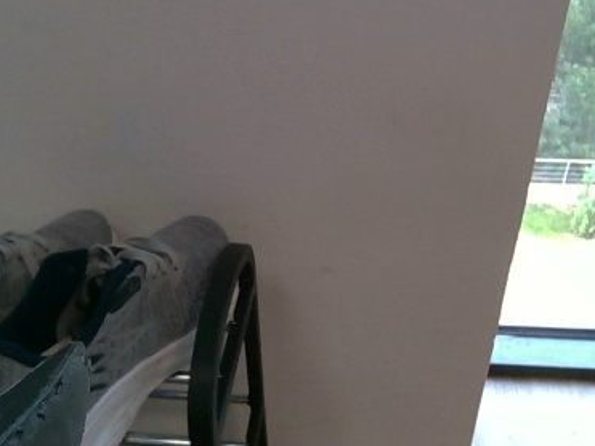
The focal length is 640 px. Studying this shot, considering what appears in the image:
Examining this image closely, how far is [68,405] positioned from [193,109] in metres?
0.471

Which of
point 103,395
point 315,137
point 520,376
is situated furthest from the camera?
point 520,376

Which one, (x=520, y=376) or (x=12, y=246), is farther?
(x=520, y=376)

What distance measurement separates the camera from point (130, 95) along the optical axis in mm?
539

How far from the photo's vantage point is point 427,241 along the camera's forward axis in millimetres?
600

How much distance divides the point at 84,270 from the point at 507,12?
14.49 inches

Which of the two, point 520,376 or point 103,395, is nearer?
point 103,395

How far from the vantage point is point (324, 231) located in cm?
59.7

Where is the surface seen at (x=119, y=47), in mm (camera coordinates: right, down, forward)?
(-145, -143, 519)

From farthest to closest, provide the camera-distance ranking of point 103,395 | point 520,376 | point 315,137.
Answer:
point 520,376
point 315,137
point 103,395

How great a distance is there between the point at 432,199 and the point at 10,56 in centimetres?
38.1

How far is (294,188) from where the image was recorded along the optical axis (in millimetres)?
576

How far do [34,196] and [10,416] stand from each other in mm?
557

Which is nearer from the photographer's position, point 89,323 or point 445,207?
point 89,323

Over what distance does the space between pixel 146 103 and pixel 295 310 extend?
25.0 centimetres

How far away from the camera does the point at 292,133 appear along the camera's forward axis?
21.65 inches

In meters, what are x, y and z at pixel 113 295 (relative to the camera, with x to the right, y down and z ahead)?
(-0.122, 0.048, 0.423)

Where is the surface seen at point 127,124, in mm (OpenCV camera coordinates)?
(-146, -85, 551)

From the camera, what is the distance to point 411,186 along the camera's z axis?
571 mm

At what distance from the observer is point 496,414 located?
1116 mm

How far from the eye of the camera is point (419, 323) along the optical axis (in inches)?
25.65

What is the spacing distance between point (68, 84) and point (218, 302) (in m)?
0.237

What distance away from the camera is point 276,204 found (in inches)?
23.02
